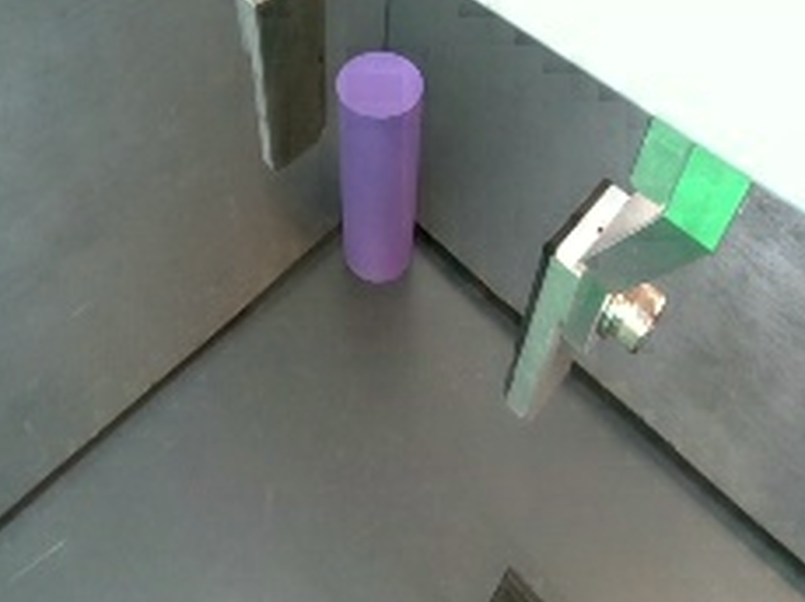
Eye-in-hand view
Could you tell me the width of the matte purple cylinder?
Roughly 4.6 cm.
